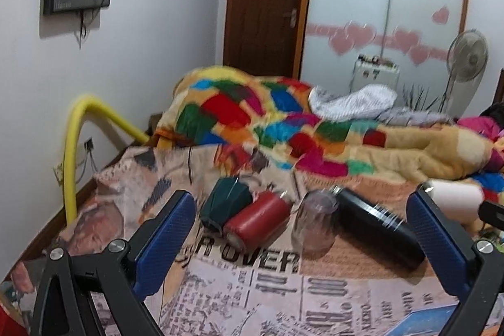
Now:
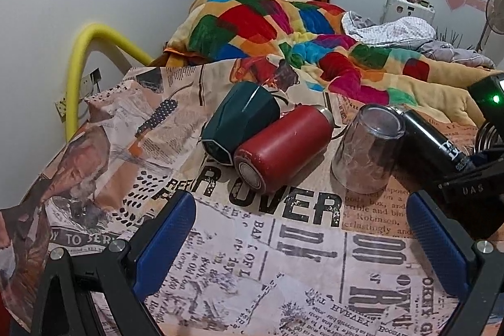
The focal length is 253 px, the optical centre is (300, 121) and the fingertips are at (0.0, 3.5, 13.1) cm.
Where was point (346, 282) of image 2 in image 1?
[304, 307]
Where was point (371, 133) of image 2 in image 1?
[313, 211]
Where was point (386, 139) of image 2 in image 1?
[323, 215]
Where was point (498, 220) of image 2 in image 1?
[419, 259]
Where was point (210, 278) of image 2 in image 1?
[212, 308]
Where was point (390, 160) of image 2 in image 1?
[330, 228]
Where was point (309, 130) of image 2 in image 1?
[273, 210]
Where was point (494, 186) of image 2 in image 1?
[410, 238]
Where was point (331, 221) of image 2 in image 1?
[292, 269]
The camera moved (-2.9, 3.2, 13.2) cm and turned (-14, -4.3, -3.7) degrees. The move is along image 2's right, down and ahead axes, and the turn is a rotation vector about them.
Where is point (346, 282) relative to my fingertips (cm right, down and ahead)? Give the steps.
Match in image 1: (304, 307)
Lens distortion: too large to triangulate
Depth ≈ 19.7 cm
Right of the camera ≈ 4.3 cm
Down from the camera ≈ 14.9 cm
Offset = (right, down, depth) - fingertips = (4.3, 14.9, 19.7) - (0.0, 3.5, 13.1) = (4.3, 11.4, 6.6) cm
Between the fingers? no
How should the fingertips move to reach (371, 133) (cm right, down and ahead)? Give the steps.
Match in image 1: (313, 211)
Lens distortion: small
With the camera's turn undone = (313, 211) rotated by (14, 4.3, 3.7) degrees = (327, 147)
Parallax in x = 327 - 371 = -44 px
Pixels from centre = 327 - 300 = 27 px
Depth = (focal length · move right - pixels from centre · move ahead) / parallax = (253 · (-2.9) - 27 · 13.2) / (-44) = (-733.7 - 356.4) / (-44) = -1090.1 / (-44) = 24.8 cm
Right of the camera ≈ 7.2 cm
Down from the camera ≈ 1.2 cm
Offset = (right, down, depth) - fingertips = (7.2, 1.2, 24.8) - (0.0, 3.5, 13.1) = (7.2, -2.3, 11.7) cm
Between the fingers? no
